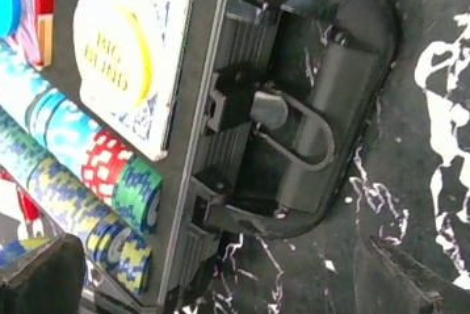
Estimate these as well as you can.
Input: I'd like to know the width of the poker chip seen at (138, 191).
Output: About 0.026 m across.
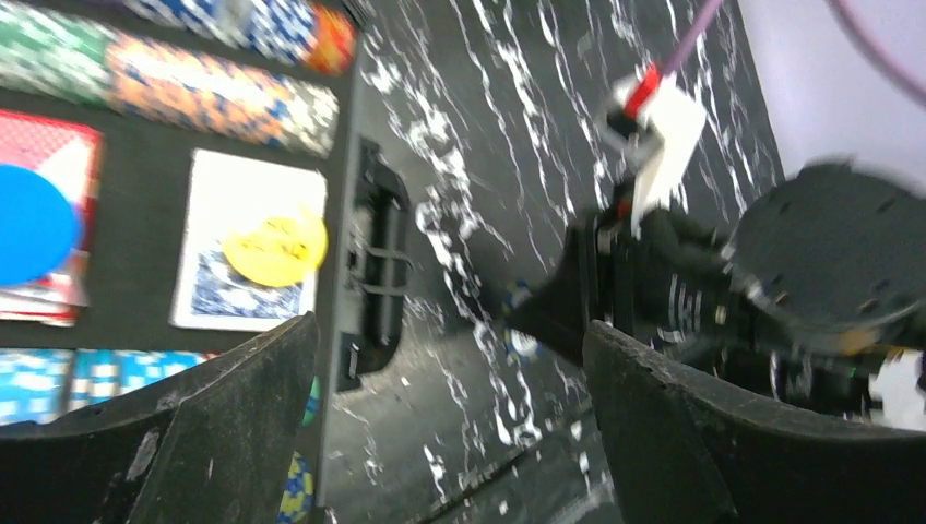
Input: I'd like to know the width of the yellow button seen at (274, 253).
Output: About 0.048 m across.
